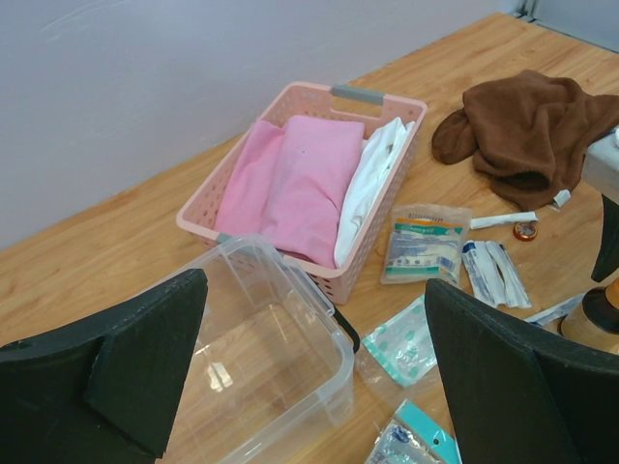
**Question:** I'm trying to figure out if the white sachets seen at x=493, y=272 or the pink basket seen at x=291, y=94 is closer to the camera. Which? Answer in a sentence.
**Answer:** The nearer to the camera, of the white sachets seen at x=493, y=272 and the pink basket seen at x=291, y=94, is the white sachets.

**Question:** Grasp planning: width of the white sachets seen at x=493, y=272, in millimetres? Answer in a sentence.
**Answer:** The breadth of the white sachets seen at x=493, y=272 is about 54 mm.

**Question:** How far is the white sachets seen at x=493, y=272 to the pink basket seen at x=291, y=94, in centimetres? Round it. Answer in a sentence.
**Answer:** distance from the white sachets seen at x=493, y=272 to the pink basket seen at x=291, y=94 is roughly 37 cm

